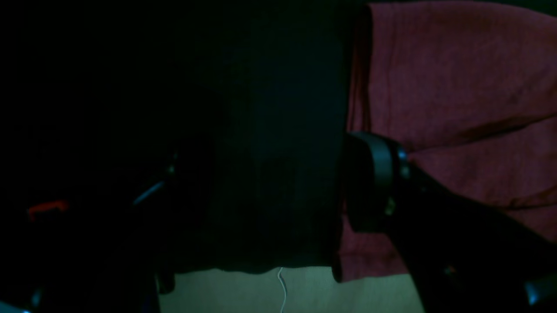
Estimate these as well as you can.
Input: Please report the distance between the lens and pixel <325, 114>. Use cm.
Output: 17.0 cm
Input: distance from camera to pixel <266, 275> in cm?
Output: 108.0 cm
Input: How far is pixel <58, 203> from pixel <266, 275> in cm?
Output: 104.9 cm
Input: How far apart, point to point, are pixel <231, 290> and pixel <292, 120> in cm?
Output: 115.1 cm
